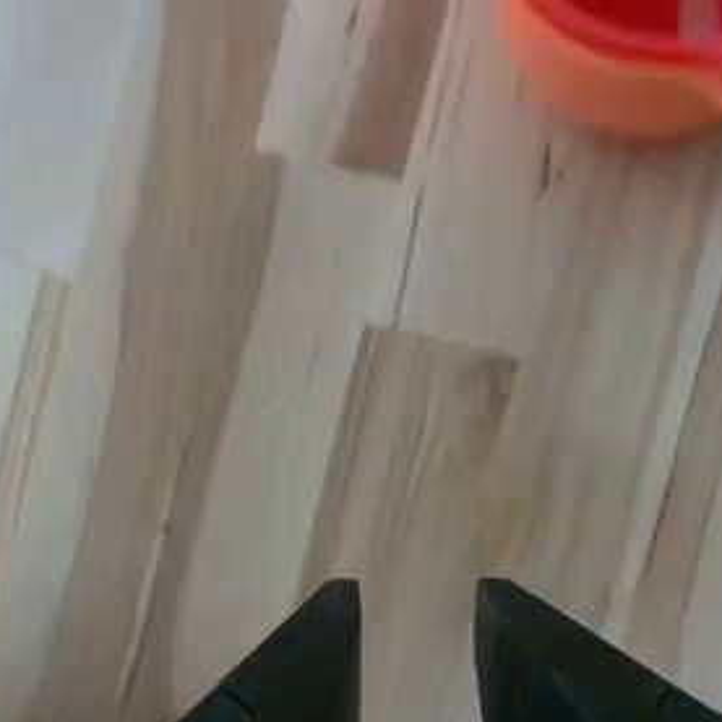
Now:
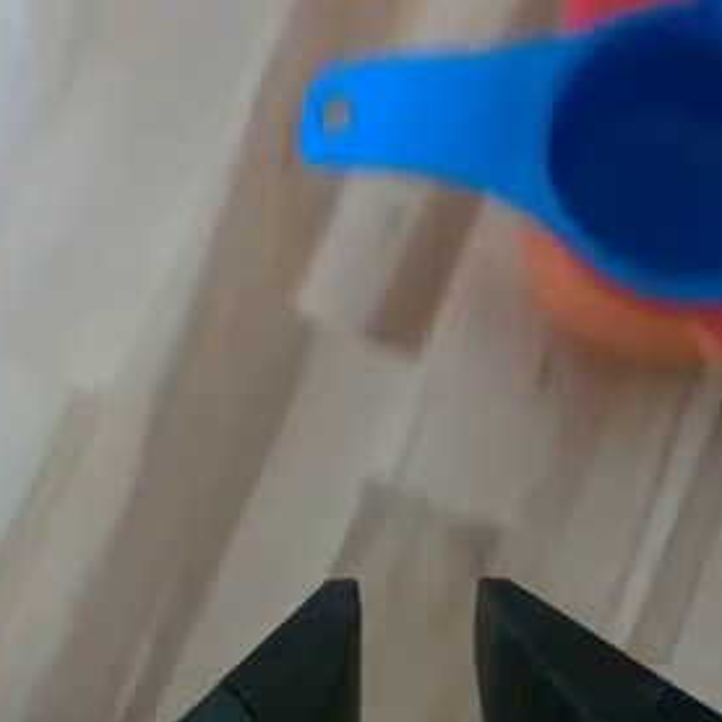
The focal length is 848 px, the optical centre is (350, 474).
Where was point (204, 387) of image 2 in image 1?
[173, 251]
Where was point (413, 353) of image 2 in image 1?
[394, 176]
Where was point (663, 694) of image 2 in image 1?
on the gripper
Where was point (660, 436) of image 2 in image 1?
[688, 223]
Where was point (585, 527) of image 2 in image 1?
[611, 341]
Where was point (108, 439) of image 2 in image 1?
[82, 325]
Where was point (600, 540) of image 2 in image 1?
[631, 353]
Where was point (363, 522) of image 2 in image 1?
[365, 372]
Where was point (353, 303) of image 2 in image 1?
[320, 128]
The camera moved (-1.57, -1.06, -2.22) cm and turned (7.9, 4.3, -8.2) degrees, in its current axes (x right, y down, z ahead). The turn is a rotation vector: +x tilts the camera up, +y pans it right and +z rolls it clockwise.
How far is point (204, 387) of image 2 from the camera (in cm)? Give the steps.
Same point in image 1: (173, 251)
Lens distortion: small
Corrected for the turn = (173, 251) rotated by (-7.9, -4.3, 8.2) degrees = (137, 342)
Disparity in x = 137 - 204 = -67 px
Pixels from centre = 137 - 350 = -213 px
Depth = (focal length · move right - pixels from centre · move ahead) / disparity = (848 · (-1.57) - (-213) · (-2.22)) / (-67) = (-1331.36 - 472.86) / (-67) = -1804.22 / (-67) = 26.9 cm
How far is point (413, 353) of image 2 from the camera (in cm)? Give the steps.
Same point in image 1: (394, 176)
Lens distortion: small
Corrected for the turn = (394, 176) rotated by (-7.9, -4.3, 8.2) degrees = (362, 307)
Disparity in x = 362 - 413 = -51 px
Pixels from centre = 362 - 350 = 12 px
Depth = (focal length · move right - pixels from centre · move ahead) / disparity = (848 · (-1.57) - 12 · (-2.22)) / (-51) = (-1331.36 - (-26.64)) / (-51) = -1304.72 / (-51) = 25.6 cm
